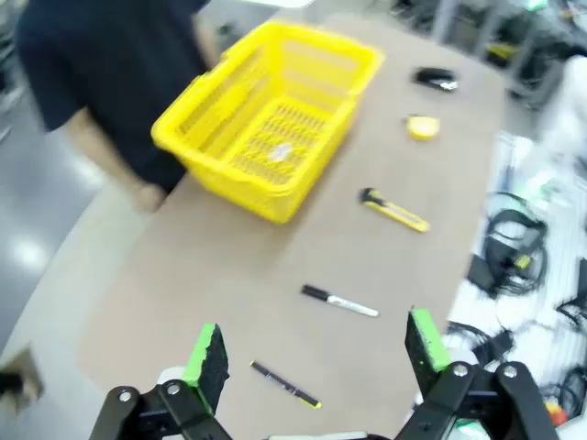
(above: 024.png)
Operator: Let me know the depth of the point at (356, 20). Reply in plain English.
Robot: From where the picture was taken, the point at (356, 20) is about 873 mm away.
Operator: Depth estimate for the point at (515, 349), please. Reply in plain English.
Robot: From the viewpoint of this photo, the point at (515, 349) is 645 mm away.
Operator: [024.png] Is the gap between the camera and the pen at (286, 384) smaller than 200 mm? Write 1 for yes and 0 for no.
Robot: 0
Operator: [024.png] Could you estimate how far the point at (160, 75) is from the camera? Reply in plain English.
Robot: The point at (160, 75) sits 599 mm from the camera.
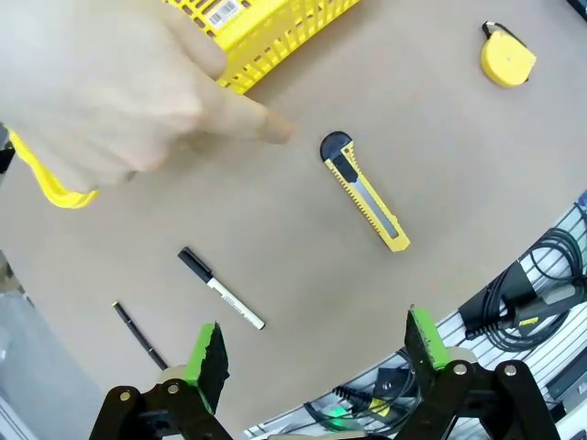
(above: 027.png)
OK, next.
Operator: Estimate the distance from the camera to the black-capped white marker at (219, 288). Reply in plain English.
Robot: The estimated depth of the black-capped white marker at (219, 288) from the camera is 397 mm.
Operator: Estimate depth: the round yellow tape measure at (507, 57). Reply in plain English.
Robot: The round yellow tape measure at (507, 57) is at a depth of 279 mm.
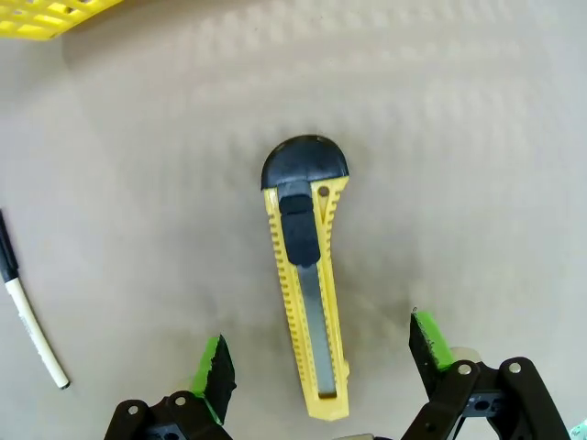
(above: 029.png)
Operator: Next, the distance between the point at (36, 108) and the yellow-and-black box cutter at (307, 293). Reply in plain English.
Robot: The straight-line distance between the point at (36, 108) and the yellow-and-black box cutter at (307, 293) is 202 mm.
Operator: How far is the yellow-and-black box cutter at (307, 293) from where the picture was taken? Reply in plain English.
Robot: In this image, the depth of the yellow-and-black box cutter at (307, 293) is roughly 148 mm.
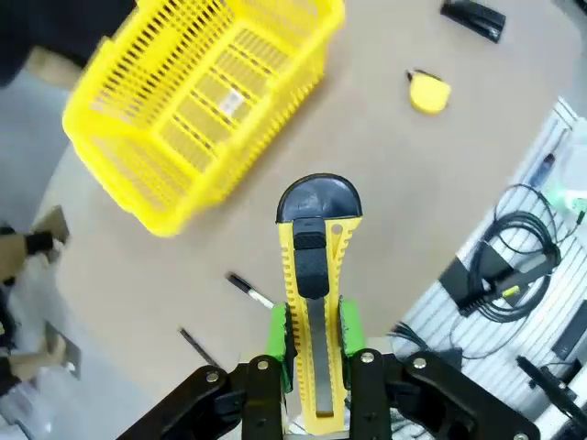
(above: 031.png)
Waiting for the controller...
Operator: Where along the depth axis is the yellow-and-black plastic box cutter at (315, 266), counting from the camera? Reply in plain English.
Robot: Measured from the camera, the yellow-and-black plastic box cutter at (315, 266) is 138 mm away.
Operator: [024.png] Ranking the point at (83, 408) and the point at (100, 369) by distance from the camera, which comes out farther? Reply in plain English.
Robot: When the point at (83, 408) and the point at (100, 369) are compared by camera distance, the farther is the point at (83, 408).
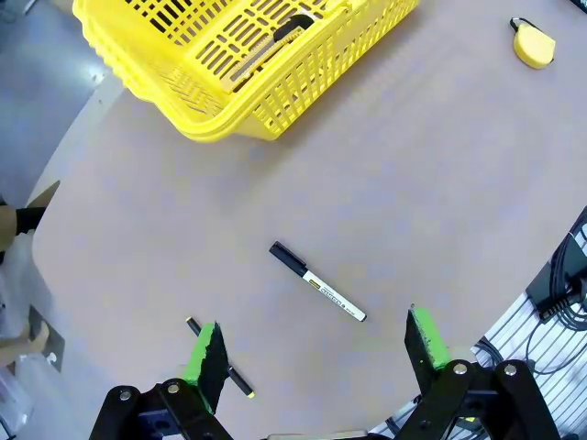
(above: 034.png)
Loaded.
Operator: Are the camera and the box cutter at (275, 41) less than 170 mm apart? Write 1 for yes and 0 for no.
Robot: 0
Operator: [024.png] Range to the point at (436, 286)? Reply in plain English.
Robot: The point at (436, 286) lies at roughly 568 mm from the camera.
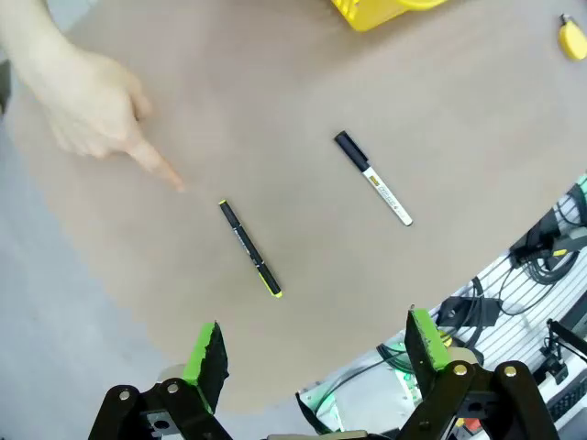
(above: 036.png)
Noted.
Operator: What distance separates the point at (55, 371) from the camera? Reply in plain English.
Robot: The range from the camera to the point at (55, 371) is 1307 mm.
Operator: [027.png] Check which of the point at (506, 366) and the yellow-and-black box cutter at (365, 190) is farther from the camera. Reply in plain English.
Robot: Given the point at (506, 366) and the yellow-and-black box cutter at (365, 190), the farther one from the lens is the yellow-and-black box cutter at (365, 190).
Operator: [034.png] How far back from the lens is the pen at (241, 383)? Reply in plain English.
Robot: The distance between the lens and the pen at (241, 383) is 406 mm.
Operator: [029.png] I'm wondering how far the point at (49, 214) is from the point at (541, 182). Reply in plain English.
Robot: The direct distance between the point at (541, 182) and the point at (49, 214) works out to 290 mm.
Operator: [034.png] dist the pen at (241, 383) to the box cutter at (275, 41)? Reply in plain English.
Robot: The Euclidean distance from the pen at (241, 383) to the box cutter at (275, 41) measures 447 mm.
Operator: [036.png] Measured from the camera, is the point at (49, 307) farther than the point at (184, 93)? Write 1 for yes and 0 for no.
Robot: 1
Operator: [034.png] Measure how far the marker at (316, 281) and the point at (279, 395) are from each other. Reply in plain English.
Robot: Straight-line distance, the marker at (316, 281) to the point at (279, 395): 167 mm.
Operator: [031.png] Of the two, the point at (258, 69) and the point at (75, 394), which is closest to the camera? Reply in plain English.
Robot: Out of the point at (258, 69) and the point at (75, 394), closest to the camera is the point at (258, 69).
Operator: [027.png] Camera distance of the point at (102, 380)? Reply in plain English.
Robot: The scene depth at the point at (102, 380) is 486 mm.
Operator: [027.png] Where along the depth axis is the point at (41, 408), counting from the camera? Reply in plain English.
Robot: Relative to the camera, the point at (41, 408) sits at a depth of 1934 mm.
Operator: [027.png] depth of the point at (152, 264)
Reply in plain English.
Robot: Judging by eye, the point at (152, 264) is 412 mm from the camera.
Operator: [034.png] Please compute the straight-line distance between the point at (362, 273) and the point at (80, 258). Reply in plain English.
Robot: The real-world distance between the point at (362, 273) and the point at (80, 258) is approximately 430 mm.
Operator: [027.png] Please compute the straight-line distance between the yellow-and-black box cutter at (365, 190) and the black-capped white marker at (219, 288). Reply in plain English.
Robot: The straight-line distance between the yellow-and-black box cutter at (365, 190) and the black-capped white marker at (219, 288) is 210 mm.
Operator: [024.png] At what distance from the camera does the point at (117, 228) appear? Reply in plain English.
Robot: The point at (117, 228) has a depth from the camera of 1598 mm.
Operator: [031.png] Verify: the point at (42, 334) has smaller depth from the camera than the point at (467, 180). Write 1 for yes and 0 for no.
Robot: 0
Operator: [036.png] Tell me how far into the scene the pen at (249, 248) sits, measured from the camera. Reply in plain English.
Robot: The range from the camera to the pen at (249, 248) is 381 mm.
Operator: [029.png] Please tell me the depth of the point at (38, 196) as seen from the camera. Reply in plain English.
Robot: The camera is separated from the point at (38, 196) by 165 mm.
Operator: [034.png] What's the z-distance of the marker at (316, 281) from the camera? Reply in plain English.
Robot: Seen from the camera, the marker at (316, 281) lies at a depth of 383 mm.
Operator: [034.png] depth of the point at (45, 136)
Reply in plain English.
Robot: The point at (45, 136) appears at a camera distance of 1542 mm.
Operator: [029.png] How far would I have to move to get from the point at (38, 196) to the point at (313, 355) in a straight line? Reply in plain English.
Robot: The vector from the point at (38, 196) to the point at (313, 355) has a length of 193 mm.
